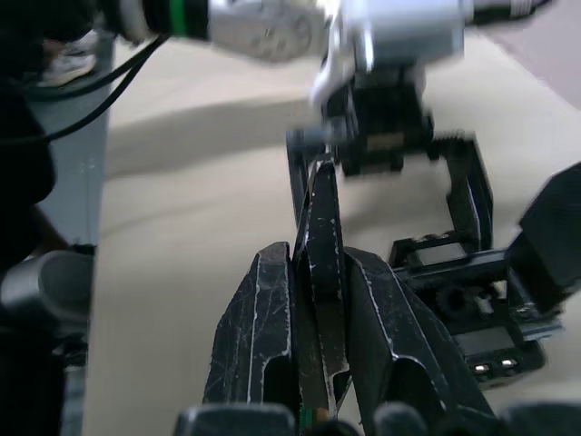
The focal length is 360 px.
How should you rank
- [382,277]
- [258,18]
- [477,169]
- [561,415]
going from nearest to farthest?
1. [561,415]
2. [382,277]
3. [477,169]
4. [258,18]

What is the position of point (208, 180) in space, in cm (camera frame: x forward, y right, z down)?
(27.2, -6.4, -2.7)

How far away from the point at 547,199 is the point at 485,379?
0.064 metres

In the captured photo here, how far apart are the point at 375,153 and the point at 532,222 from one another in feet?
0.245

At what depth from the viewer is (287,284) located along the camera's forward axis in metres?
0.071

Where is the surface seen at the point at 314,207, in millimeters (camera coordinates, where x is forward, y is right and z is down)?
(81, 5, -2)

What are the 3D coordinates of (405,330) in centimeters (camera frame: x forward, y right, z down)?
(6.2, 1.9, 2.0)

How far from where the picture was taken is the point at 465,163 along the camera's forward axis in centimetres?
18.5

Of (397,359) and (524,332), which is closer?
(397,359)

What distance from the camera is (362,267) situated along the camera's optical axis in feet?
0.256

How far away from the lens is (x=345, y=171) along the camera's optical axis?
18.7cm

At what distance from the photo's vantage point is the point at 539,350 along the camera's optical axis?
0.124 metres

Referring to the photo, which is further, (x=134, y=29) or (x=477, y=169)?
(x=134, y=29)

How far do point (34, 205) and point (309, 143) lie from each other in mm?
918

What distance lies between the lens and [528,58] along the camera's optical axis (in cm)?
35.4

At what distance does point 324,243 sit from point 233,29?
20.8 centimetres

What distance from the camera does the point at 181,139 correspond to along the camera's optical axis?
0.304 m

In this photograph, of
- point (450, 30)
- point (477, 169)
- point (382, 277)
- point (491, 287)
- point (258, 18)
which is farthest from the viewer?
point (258, 18)

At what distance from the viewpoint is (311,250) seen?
0.255 feet

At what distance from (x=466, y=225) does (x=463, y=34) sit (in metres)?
0.103

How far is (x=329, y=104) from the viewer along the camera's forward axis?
0.188m

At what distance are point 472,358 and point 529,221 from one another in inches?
2.03

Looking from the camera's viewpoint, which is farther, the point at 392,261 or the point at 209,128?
the point at 209,128
